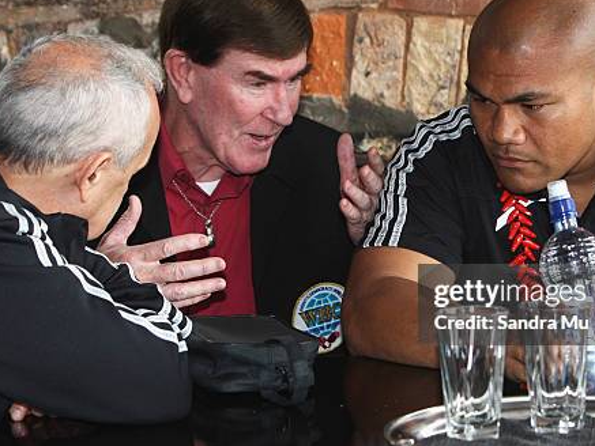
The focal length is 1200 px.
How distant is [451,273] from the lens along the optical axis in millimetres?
2493

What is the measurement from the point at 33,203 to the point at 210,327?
0.35 m

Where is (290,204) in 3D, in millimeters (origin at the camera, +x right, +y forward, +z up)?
(-17, 3030, 46)

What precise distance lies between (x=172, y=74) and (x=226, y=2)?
0.27 meters

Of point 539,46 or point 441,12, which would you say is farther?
point 441,12

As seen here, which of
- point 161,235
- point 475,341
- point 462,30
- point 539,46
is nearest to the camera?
point 475,341

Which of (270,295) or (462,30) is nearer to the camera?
(270,295)

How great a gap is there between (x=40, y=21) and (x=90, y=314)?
2.40 metres

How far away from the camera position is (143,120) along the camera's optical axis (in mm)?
2017

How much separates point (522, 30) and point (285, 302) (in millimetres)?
946

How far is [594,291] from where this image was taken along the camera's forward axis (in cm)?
218

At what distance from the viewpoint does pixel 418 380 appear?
194 centimetres

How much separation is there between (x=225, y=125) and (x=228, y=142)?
0.04 m

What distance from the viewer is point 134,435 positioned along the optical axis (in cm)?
164

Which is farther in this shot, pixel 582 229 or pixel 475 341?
pixel 582 229

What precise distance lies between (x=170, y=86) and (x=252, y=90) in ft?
0.87

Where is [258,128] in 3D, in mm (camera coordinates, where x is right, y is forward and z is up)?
(-97, 2943, 232)

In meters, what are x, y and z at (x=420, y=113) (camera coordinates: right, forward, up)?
(0.38, 3.73, 0.34)

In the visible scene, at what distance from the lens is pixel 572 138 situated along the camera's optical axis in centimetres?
244

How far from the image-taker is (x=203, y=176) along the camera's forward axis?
305cm

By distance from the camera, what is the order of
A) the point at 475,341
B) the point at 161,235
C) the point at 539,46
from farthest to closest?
the point at 161,235, the point at 539,46, the point at 475,341

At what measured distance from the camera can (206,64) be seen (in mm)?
2975

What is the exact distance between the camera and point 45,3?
388 centimetres
